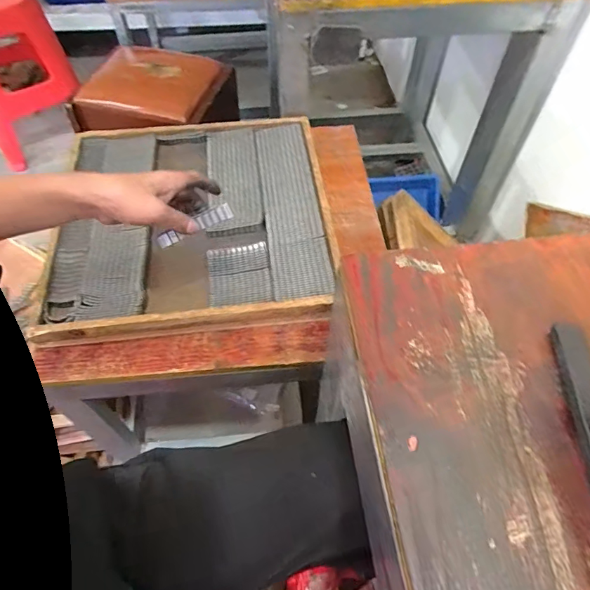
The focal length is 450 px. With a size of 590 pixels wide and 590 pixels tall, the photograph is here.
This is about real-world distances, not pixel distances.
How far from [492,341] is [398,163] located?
1257mm

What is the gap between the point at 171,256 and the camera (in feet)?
2.166

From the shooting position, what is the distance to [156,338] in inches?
23.81

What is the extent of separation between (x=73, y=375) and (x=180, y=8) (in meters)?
1.560

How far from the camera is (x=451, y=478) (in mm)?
287

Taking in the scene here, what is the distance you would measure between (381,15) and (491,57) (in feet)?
2.130

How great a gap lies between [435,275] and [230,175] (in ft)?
1.519

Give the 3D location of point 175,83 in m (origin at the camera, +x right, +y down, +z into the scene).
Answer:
(-0.312, -0.552, 1.166)

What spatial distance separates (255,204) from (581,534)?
56.1cm

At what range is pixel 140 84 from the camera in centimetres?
112.9

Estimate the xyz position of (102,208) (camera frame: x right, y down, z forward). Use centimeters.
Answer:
(-18.0, -8.1, 41.8)

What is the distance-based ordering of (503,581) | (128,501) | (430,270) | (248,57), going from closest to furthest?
(503,581) < (430,270) < (128,501) < (248,57)

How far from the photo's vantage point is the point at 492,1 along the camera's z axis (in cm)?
71.1

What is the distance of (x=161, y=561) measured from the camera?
0.390 meters

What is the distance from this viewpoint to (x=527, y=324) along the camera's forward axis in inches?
13.97

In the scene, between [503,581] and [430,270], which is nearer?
[503,581]

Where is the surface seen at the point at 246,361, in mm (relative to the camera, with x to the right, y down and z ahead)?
(-64, 87, 584)

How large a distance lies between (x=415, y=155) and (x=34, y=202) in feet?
4.115

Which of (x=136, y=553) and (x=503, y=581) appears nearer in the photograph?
(x=503, y=581)

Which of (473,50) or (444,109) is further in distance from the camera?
(444,109)

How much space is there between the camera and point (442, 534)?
0.270 meters

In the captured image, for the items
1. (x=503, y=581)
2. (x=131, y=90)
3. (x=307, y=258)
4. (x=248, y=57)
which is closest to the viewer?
(x=503, y=581)

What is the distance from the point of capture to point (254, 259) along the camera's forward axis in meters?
0.635
